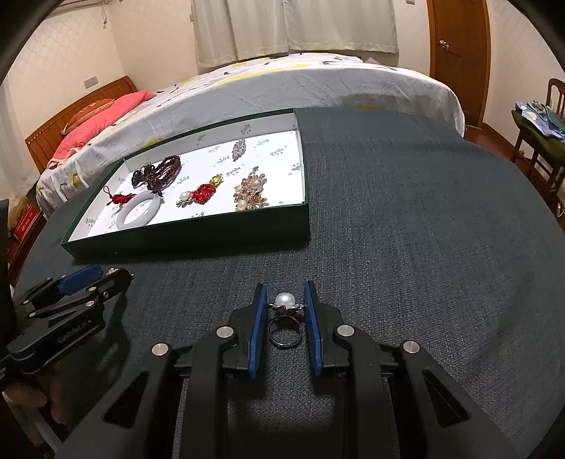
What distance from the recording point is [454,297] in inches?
4.27

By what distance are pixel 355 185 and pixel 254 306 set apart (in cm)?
15.0

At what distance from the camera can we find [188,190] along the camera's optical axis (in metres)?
0.23

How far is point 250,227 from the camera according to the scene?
5.87 inches

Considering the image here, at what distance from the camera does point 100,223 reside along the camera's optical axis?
235mm

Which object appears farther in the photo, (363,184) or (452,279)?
(363,184)

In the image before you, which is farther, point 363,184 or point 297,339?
point 363,184

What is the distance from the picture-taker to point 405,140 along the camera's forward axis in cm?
24.3

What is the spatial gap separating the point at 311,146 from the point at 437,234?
0.18m

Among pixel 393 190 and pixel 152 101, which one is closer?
pixel 393 190

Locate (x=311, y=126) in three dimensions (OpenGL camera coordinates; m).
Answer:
(0.040, 0.171, -0.304)

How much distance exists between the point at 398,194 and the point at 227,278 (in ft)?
0.53

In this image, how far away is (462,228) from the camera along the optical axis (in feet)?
0.46

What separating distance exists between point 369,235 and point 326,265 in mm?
42

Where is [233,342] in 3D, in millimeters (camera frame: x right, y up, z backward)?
(-20, -40, -73)

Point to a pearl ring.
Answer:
(284, 319)

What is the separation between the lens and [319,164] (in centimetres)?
22.6

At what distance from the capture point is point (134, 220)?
7.80 inches
